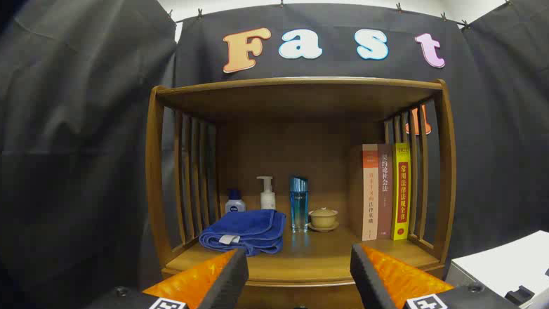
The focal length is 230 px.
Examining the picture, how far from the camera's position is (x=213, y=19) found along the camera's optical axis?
4.100ft

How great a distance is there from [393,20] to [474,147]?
111.9cm

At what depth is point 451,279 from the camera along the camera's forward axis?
47.5 cm

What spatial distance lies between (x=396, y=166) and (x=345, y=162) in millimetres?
226

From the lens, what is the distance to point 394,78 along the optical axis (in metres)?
1.125

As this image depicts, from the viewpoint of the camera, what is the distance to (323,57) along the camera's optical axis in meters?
1.177

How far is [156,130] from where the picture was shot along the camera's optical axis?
1.402ft

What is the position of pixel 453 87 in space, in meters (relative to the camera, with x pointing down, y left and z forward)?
(-0.501, -1.099, 1.061)

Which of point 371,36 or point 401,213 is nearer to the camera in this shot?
point 401,213

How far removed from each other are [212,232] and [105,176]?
59.6 cm

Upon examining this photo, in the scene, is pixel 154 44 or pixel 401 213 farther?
pixel 154 44

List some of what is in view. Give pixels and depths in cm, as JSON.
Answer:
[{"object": "closed drawer", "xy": [300, 303], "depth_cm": 34.4}, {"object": "tabletop", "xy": [307, 260], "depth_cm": 43.9}]

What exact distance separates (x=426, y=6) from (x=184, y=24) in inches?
74.65

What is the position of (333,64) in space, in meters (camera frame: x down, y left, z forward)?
(-0.579, -0.319, 1.167)

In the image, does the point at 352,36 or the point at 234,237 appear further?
the point at 352,36

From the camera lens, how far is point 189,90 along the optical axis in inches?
16.68

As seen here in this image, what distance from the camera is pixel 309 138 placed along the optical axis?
747 millimetres

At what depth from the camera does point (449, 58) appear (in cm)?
108.9
